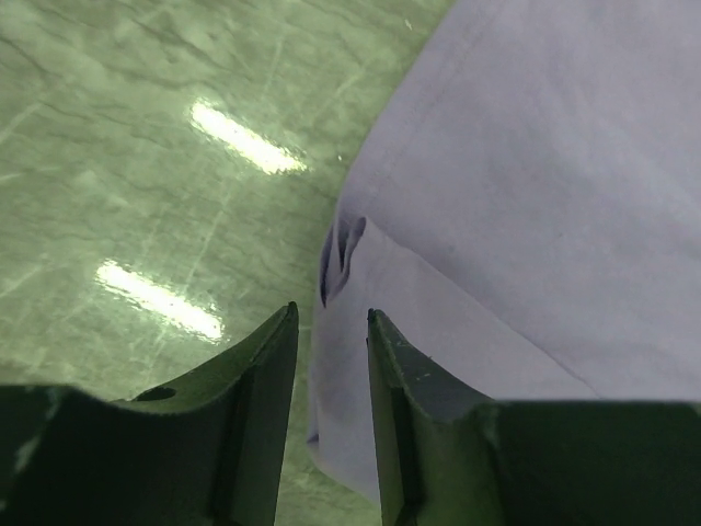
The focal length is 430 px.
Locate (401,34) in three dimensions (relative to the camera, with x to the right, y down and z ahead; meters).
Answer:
(0.024, -0.105, 0.193)

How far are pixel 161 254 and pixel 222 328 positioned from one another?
0.144 ft

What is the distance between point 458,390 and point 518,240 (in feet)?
0.51

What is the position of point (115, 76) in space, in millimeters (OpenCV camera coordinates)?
(-99, -80, 180)

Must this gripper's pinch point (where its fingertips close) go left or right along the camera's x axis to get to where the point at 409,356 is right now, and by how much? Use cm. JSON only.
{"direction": "right", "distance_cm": 2.0}

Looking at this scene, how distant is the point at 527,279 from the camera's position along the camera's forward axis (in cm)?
22.0

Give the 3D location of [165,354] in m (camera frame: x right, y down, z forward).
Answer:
(-0.086, 0.042, 0.201)

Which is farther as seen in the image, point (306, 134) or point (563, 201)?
point (563, 201)

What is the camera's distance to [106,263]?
191 mm

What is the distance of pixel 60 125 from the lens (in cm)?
18.0

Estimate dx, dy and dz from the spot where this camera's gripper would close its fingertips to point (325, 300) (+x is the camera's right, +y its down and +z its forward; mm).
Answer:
(-5, -1, 56)

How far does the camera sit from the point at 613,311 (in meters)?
0.23

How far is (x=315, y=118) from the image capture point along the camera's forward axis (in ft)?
0.64

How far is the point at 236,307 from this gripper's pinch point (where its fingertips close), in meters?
0.07

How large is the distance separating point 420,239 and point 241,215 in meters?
0.09

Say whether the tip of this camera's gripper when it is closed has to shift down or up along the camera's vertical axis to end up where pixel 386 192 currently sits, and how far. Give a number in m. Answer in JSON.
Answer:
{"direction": "up", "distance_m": 0.052}

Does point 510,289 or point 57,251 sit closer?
point 57,251

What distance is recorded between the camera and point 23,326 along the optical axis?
0.625 feet

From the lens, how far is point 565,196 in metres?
0.22

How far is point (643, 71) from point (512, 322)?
0.14 m

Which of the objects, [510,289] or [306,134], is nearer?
[306,134]

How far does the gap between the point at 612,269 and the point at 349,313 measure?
143 millimetres

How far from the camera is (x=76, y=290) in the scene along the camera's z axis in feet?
0.63

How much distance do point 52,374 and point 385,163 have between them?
0.598 ft

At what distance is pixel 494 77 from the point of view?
201mm
